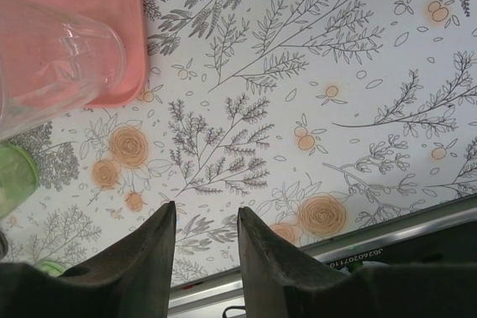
- distance from fingertips to the salmon-pink rectangular tray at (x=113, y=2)?
- about 20.1 centimeters
